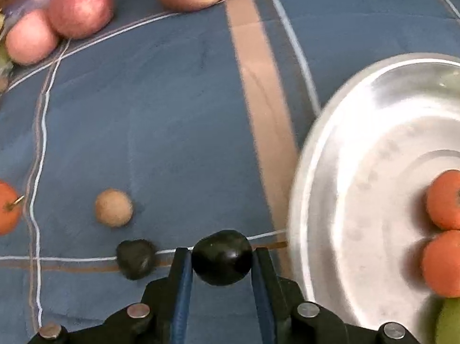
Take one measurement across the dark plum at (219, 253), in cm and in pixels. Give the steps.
Actual size ≈ 2.2 cm
Edges: (211, 235), (234, 283)
Size in the image = √((234 - 211)² + (283 - 235)²) = 53 px
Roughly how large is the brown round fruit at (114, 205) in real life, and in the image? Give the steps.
Actual size ≈ 2.5 cm
Edges: (114, 188), (114, 228)
Size in the image = 228 - 188 = 40 px
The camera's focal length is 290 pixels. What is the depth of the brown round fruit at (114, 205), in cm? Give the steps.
Depth = focal length · actual size / size in the image = 290 · 2.5 / 40 = 18.1 cm
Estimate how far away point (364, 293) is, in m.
0.139
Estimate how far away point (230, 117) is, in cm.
18.7
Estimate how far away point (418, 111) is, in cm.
15.7
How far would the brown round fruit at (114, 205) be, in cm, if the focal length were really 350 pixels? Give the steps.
Depth = focal length · actual size / size in the image = 350 · 2.5 / 40 = 21.9 cm
